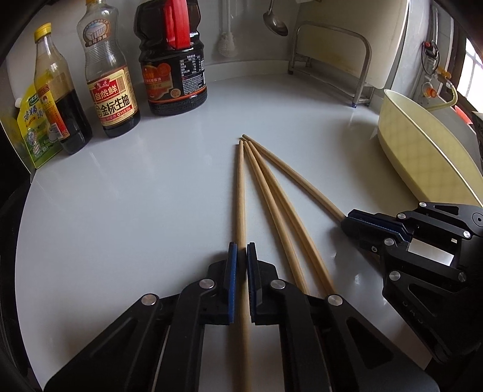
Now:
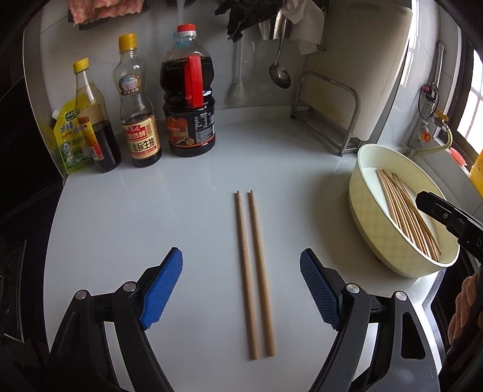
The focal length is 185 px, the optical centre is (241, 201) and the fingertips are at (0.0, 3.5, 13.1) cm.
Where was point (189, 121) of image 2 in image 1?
[173, 66]
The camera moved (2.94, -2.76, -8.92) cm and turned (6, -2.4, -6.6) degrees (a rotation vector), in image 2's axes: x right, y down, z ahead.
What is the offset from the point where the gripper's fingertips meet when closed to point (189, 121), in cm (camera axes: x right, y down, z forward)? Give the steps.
Same point in image 1: (173, 66)
Lens distortion: too large to triangulate
Depth ≈ 29.9 cm
Right of the camera ≈ -9.3 cm
Down from the camera ≈ -14.2 cm
Offset = (right, down, depth) - fingertips = (-9.3, -14.2, 29.9) - (0.0, 3.5, 13.1) = (-9.3, -17.7, 16.8) cm
Is that point where the fingertips would close? no
